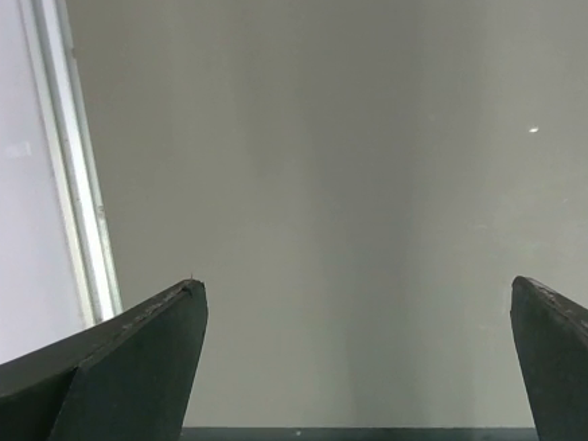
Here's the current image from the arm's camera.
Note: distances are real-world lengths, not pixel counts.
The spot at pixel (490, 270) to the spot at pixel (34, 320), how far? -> 36.6 centimetres
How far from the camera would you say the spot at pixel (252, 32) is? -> 36.1 centimetres
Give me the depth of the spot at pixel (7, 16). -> 43.2 centimetres
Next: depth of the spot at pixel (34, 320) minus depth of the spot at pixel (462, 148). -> 10.5 centimetres
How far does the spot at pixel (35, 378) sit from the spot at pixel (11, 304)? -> 39.3 centimetres
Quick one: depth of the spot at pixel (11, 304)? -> 43.0 centimetres
